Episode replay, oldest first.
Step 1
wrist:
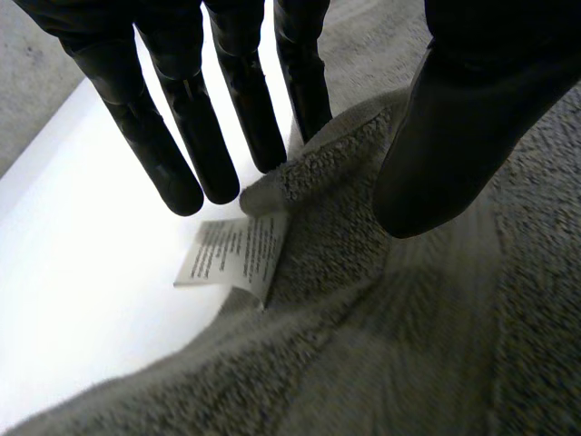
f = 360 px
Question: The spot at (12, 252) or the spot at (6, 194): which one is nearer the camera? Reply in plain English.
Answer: Depth-wise, of the spot at (12, 252) and the spot at (6, 194), the nearer is the spot at (12, 252).

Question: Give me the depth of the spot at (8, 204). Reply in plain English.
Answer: The distance between the lens and the spot at (8, 204) is 17.2 inches.

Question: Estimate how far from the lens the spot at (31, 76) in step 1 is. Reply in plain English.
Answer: The distance between the lens and the spot at (31, 76) in step 1 is 21.6 inches.

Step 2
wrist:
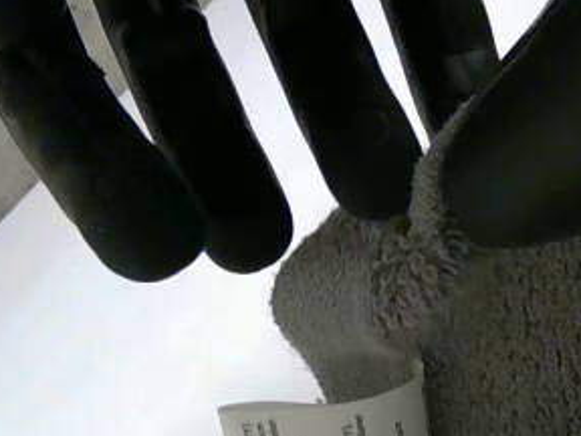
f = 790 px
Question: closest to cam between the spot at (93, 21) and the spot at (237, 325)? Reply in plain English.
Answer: Of the two, the spot at (93, 21) and the spot at (237, 325), the one nearest the camera is the spot at (237, 325).

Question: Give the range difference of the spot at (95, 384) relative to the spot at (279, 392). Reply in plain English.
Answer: Compared with the spot at (279, 392), the spot at (95, 384) is farther from the lens by 3.4 inches.

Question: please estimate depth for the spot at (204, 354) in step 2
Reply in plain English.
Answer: The distance between the camera and the spot at (204, 354) in step 2 comes out to 13.7 inches.

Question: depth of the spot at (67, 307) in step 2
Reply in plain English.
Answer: The camera depth at the spot at (67, 307) in step 2 is 18.5 inches.

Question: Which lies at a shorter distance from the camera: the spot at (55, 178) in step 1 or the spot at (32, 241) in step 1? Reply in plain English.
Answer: Between the spot at (32, 241) in step 1 and the spot at (55, 178) in step 1, the nearer to the camera turns out to be the spot at (32, 241) in step 1.

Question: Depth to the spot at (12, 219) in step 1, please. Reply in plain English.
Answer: The distance from the camera to the spot at (12, 219) in step 1 is 15.7 inches.

